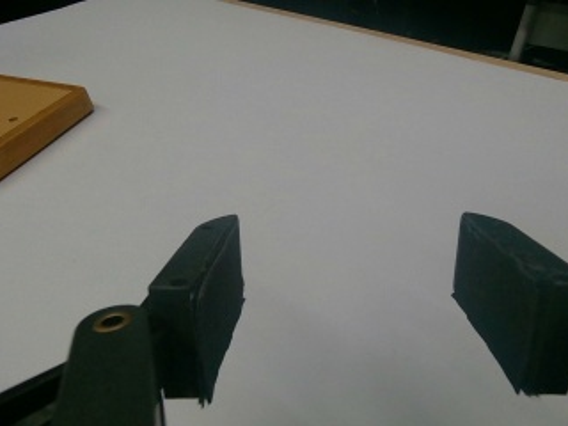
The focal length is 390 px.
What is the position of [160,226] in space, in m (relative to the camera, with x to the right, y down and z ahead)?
(-0.077, 0.008, 0.250)

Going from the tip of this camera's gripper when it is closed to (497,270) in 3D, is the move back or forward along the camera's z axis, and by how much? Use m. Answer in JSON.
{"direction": "back", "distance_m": 0.034}

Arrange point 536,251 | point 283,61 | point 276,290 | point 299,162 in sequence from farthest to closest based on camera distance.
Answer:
point 283,61
point 299,162
point 276,290
point 536,251

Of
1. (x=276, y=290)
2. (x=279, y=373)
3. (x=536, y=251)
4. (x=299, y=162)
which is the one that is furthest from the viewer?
(x=299, y=162)

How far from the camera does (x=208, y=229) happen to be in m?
0.090

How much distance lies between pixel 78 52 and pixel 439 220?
44.2 centimetres

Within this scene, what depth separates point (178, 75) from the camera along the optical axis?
404mm

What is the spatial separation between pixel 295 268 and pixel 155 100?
0.787 ft

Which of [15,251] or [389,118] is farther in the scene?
[389,118]

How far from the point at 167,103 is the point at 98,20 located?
276mm

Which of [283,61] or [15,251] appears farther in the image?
[283,61]

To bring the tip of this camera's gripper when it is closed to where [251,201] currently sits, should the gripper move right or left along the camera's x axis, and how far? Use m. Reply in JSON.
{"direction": "left", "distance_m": 0.039}

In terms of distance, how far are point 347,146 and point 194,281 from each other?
0.248 metres

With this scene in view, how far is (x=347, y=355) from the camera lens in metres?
0.180

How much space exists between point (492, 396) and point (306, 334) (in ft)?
0.286

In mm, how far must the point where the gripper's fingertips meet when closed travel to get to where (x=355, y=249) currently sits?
118

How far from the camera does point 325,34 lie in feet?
1.544

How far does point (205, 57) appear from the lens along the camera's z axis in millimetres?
436

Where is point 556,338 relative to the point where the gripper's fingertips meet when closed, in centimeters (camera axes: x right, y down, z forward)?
(3.1, 1.6, -4.6)

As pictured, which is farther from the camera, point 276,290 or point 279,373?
point 276,290

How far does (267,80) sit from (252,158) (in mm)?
129

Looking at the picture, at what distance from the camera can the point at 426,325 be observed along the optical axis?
18.8 centimetres

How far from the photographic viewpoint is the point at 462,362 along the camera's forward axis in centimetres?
17.3

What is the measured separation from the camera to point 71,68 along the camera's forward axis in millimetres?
429

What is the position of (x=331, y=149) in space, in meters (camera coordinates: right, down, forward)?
(0.037, -0.049, 0.298)

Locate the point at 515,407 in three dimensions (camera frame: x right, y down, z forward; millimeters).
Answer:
(99, 83, 157)

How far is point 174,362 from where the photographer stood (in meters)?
0.070
